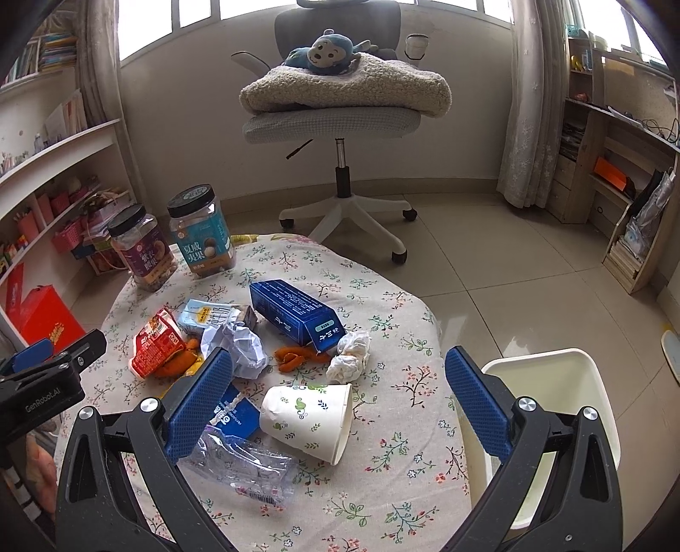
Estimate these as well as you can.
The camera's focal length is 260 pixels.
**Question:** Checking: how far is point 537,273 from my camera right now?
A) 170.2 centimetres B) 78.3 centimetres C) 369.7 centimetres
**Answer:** B)

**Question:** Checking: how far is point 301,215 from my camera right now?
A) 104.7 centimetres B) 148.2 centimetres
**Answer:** A)

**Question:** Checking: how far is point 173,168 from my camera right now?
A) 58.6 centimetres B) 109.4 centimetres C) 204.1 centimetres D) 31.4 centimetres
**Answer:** B)

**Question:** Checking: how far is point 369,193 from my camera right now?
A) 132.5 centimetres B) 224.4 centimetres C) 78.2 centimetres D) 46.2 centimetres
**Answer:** A)

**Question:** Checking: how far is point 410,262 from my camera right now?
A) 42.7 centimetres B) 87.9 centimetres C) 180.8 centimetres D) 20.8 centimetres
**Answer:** B)

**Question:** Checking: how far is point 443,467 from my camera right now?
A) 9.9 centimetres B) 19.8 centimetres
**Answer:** B)

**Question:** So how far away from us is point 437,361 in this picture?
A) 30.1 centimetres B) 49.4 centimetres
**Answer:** A)

